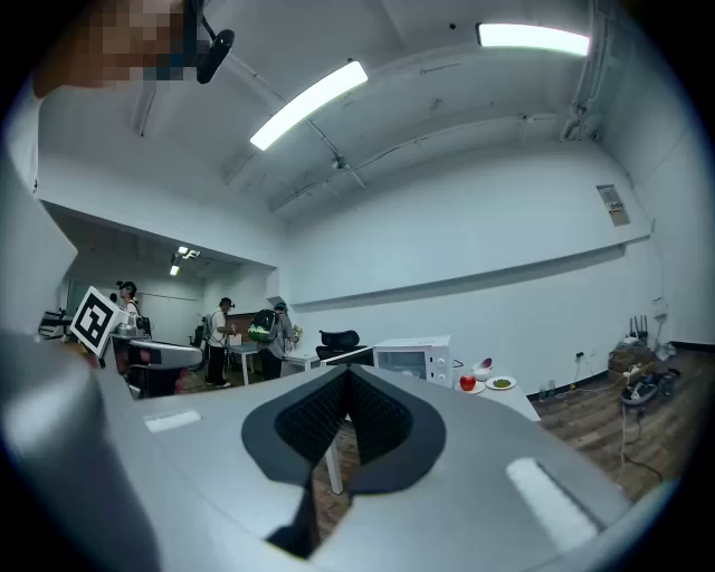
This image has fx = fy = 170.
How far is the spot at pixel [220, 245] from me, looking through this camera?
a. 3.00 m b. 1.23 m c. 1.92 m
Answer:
c.
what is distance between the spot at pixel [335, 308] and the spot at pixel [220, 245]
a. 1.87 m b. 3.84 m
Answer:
a.
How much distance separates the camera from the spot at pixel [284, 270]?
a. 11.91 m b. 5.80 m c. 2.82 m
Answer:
c.
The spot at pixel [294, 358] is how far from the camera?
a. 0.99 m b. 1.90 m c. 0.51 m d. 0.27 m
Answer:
b.
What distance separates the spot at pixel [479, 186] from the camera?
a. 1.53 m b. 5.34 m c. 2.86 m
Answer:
a.
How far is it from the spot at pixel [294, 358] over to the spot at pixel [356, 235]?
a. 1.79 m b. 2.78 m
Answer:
a.
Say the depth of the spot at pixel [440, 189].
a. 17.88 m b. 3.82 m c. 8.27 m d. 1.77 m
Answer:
d.
